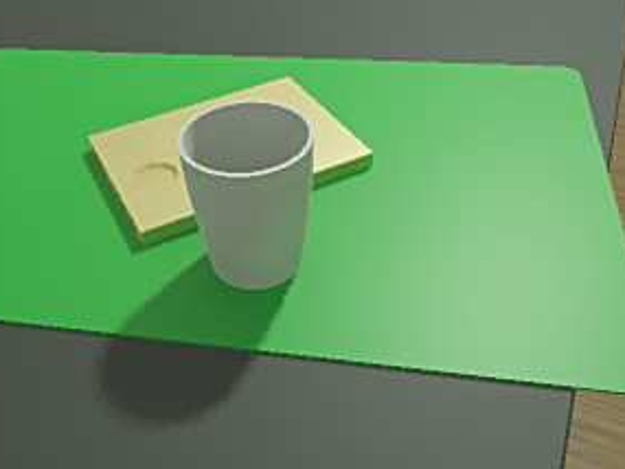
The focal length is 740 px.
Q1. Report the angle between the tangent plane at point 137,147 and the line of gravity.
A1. ~90°

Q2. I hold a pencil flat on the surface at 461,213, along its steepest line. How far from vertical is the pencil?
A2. ~90°

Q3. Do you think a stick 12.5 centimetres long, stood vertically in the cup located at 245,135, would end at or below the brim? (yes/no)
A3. No

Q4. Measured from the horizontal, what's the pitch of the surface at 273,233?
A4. ~84°

